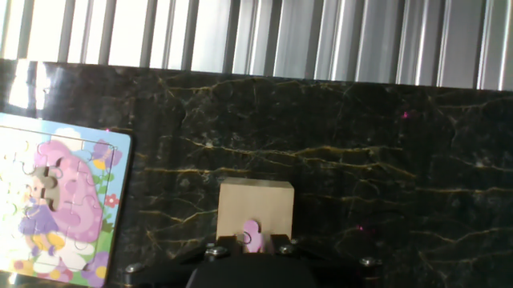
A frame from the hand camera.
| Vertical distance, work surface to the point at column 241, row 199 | 2.4 inches. |
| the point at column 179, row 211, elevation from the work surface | 0.0 inches. |
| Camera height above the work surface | 13.7 inches. |
